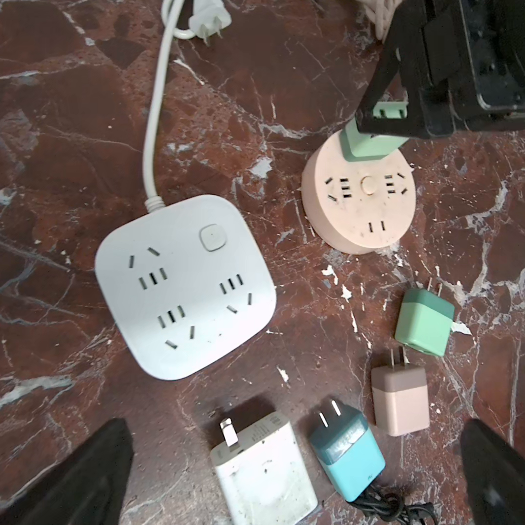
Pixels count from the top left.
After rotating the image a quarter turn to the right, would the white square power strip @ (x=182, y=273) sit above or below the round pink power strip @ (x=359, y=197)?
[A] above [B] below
A
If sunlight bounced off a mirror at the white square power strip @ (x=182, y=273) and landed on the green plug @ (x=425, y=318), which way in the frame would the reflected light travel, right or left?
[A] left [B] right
B
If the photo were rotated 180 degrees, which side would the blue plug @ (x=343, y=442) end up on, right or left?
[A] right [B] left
B
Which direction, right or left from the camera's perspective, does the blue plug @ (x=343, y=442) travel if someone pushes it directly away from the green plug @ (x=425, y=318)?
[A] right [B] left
B
